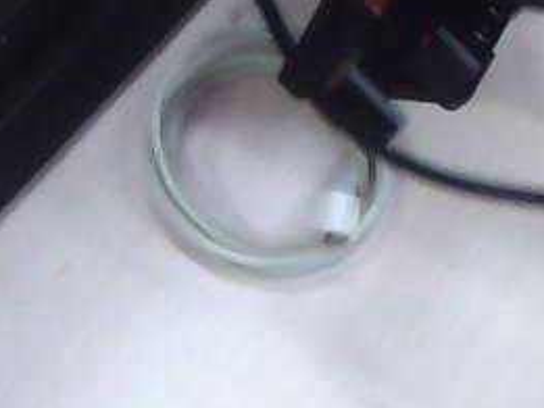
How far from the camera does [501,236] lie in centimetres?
29.9

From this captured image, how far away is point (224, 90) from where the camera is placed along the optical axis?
0.324 meters

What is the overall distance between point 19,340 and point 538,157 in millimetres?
174

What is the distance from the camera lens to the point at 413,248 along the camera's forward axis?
0.297 metres

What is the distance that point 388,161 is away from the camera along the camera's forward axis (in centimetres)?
30.9

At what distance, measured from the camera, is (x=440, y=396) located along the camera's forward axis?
0.902 feet

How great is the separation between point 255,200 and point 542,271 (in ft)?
0.310

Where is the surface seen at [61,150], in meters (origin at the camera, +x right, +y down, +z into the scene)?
(-0.068, -0.017, 0.313)

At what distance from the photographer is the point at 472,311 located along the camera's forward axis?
28.7cm

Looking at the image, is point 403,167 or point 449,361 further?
point 403,167

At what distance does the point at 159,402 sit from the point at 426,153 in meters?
0.118

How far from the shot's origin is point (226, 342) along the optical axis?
283 mm

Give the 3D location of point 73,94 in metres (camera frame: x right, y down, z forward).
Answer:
(-0.062, -0.035, 0.306)

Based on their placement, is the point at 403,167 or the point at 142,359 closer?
the point at 142,359

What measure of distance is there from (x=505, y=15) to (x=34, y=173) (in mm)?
155

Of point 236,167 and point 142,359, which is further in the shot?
point 236,167

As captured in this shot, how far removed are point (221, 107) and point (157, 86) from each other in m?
0.023

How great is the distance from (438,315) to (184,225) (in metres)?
0.084

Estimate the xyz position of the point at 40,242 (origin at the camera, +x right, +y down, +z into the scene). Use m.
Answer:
(-0.071, 0.012, 0.299)

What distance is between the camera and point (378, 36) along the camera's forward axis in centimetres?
21.7

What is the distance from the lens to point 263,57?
0.330 m
